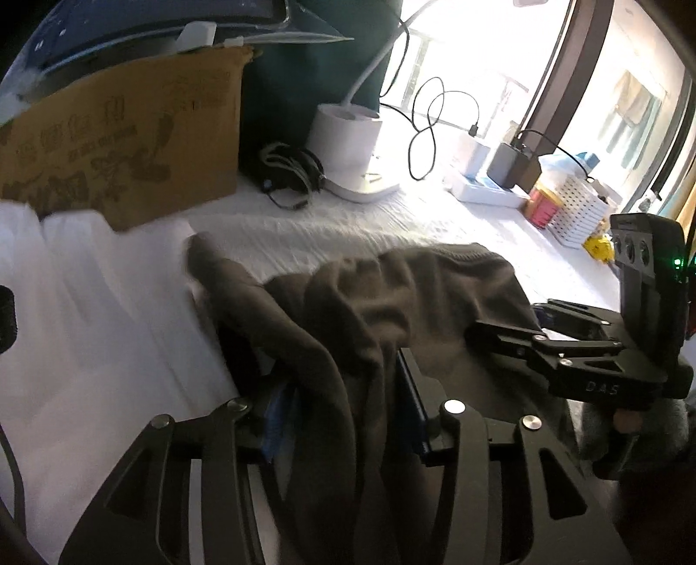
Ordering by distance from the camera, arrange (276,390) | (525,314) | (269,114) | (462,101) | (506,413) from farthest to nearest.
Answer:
1. (462,101)
2. (269,114)
3. (525,314)
4. (506,413)
5. (276,390)

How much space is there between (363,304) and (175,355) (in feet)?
0.29

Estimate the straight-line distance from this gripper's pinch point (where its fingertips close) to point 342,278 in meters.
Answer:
0.04

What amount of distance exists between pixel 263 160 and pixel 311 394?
20.1 centimetres

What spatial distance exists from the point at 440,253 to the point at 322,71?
0.689 feet

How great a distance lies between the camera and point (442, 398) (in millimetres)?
80

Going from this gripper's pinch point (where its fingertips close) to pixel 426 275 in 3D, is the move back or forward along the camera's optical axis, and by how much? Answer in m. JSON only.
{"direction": "forward", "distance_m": 0.027}

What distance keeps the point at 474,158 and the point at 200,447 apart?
0.38m

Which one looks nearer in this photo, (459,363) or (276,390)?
(276,390)

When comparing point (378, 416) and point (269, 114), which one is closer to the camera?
point (378, 416)

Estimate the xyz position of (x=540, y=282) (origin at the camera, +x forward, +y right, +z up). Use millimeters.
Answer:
(247, 222, 6)

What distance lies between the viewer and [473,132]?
0.29 meters

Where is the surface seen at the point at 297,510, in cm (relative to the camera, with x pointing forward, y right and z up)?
(7.3, -1.8, -8.3)

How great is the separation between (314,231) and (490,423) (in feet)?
0.53

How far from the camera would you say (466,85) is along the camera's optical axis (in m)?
1.40

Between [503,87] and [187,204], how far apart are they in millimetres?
2339

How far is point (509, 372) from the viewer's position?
0.14 meters

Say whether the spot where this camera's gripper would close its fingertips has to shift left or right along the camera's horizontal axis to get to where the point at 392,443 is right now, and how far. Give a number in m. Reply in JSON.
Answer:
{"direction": "right", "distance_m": 0.018}

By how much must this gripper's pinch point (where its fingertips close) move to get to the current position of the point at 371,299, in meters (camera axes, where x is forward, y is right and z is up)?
(0.002, 0.013, 0.029)

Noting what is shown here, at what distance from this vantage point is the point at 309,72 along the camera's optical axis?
198 millimetres

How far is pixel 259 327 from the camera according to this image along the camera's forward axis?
0.298ft

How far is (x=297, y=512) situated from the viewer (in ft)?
0.24

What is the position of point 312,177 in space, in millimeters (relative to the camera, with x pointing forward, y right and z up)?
(212, -28, 94)

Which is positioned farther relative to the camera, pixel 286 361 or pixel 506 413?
pixel 506 413

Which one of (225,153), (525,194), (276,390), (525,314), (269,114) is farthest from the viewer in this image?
(525,194)

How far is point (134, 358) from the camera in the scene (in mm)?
82

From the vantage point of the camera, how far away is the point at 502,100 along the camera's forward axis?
146.8 centimetres
